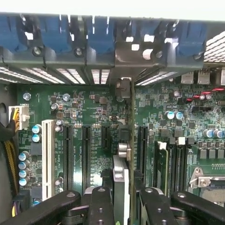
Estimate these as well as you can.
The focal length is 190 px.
**Find which of the spot at <81, 85> and the spot at <97, 35> lies farther from the camera.**
the spot at <81, 85>

**What's the depth of the green motherboard near <79, 109> in this frame?**
0.204 m

**What is the distance between the camera and the processor socket near <217, 188>?**
0.216 m

**Camera distance of the spot at <4, 86>?**
0.185 m

**Need the farther of the spot at <208, 216> and the gpu near <121, 165> from the camera.**
the gpu near <121, 165>

**What's the spatial distance between the gpu near <121, 165> and the green motherboard near <79, 109>?**
0.082 m

**please estimate depth for the spot at <189, 140>**
0.196 m

